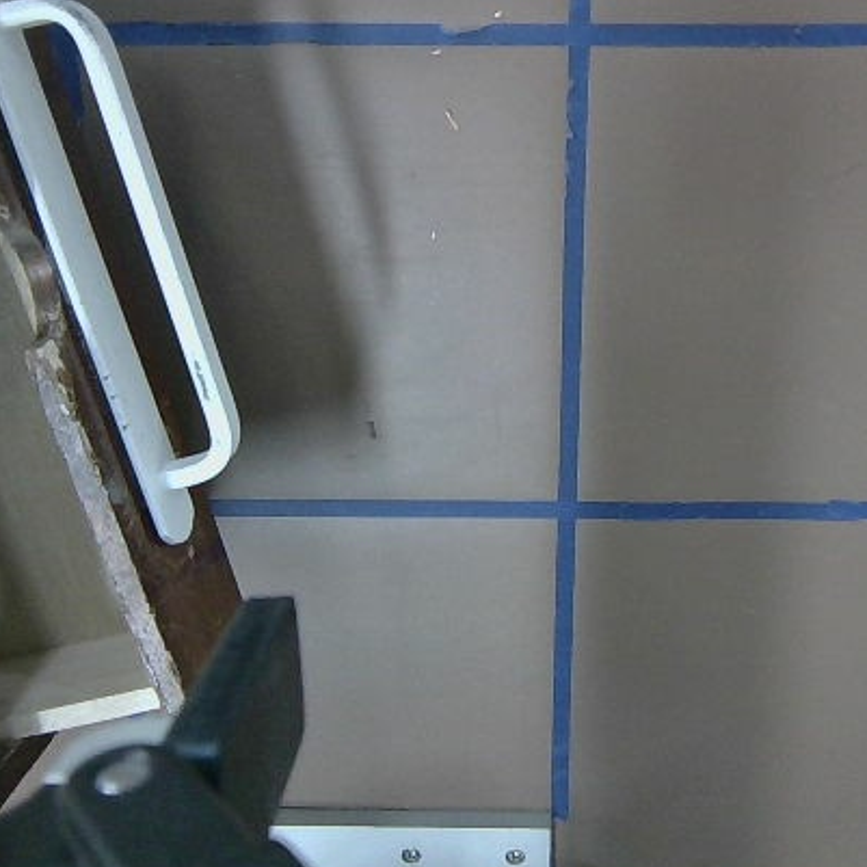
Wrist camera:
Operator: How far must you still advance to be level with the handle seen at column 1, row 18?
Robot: about 17.6 centimeters
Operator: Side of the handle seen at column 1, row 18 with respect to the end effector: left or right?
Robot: left
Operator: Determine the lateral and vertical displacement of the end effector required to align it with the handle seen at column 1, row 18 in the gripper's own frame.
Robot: left by 18.0 centimeters, up by 11.3 centimeters
